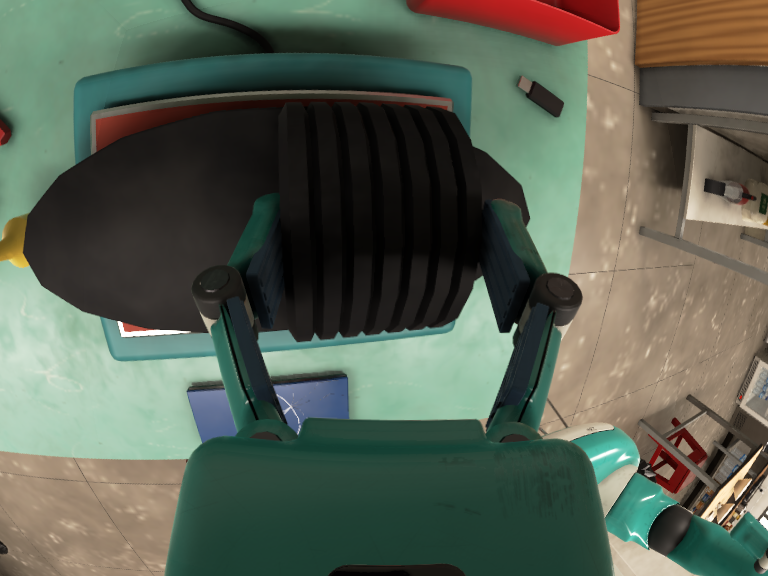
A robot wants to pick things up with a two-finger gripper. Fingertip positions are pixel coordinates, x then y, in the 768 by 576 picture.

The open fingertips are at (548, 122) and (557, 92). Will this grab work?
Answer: Yes

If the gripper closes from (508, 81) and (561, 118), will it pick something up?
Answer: Yes

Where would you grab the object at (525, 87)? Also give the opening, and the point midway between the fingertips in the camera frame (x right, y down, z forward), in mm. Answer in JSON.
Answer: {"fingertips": [[507, 84], [565, 109]], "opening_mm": 71, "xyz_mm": [142, -176, 302]}

